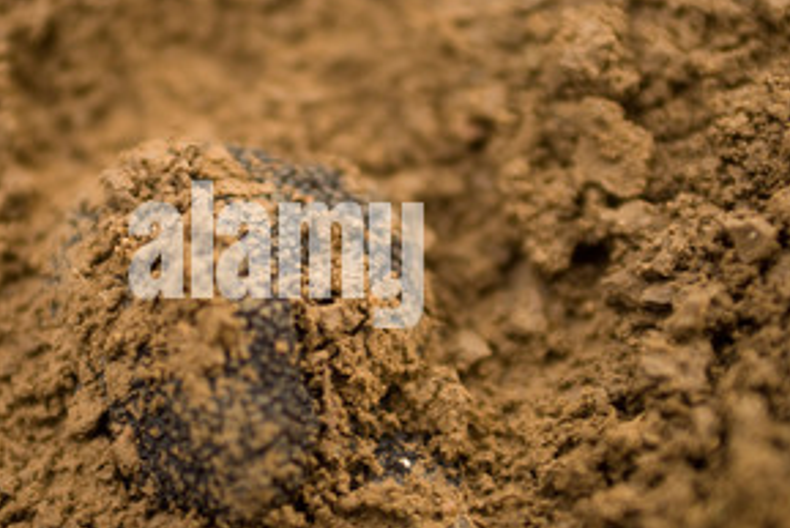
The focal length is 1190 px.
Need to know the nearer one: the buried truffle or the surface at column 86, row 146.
The buried truffle.
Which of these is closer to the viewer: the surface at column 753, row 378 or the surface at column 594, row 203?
The surface at column 753, row 378.
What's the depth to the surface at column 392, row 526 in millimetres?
121 mm.
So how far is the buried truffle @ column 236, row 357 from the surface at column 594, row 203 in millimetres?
50 mm.
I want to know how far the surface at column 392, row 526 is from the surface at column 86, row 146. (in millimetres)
68 mm.
